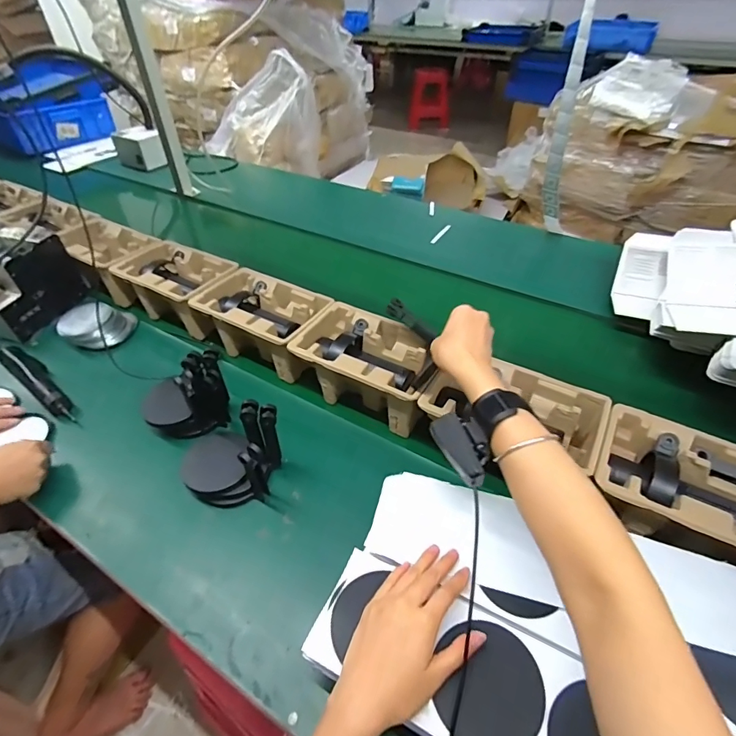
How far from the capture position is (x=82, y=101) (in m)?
1.667

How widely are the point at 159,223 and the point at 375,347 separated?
4.817 ft

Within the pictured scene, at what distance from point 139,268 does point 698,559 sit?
0.990 meters

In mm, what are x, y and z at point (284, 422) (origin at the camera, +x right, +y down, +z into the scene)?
(-135, 87, 694)

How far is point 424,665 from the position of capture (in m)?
0.353

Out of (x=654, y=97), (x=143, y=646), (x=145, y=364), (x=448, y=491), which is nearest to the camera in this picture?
(x=448, y=491)

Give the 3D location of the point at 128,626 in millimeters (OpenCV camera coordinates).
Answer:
(-500, 539, 898)

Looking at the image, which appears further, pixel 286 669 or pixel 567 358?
pixel 567 358

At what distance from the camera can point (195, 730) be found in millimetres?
947

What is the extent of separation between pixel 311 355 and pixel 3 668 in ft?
4.136

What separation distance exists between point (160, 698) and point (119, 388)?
800mm

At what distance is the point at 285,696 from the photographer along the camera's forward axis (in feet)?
1.418

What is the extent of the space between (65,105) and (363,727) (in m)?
2.166

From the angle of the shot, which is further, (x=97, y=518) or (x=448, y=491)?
(x=97, y=518)

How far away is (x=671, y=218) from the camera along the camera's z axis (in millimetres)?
1715

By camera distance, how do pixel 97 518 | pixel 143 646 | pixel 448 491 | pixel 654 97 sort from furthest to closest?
pixel 654 97, pixel 143 646, pixel 97 518, pixel 448 491

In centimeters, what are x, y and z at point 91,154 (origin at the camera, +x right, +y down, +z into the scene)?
(-107.9, -83.3, 168.1)

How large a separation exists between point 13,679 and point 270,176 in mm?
1726

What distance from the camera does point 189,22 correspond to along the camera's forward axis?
186.4cm

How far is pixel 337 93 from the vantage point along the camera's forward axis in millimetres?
2479

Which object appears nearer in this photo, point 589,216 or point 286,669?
point 286,669

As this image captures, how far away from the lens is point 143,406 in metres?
0.686

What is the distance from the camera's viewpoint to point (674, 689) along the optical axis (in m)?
0.231
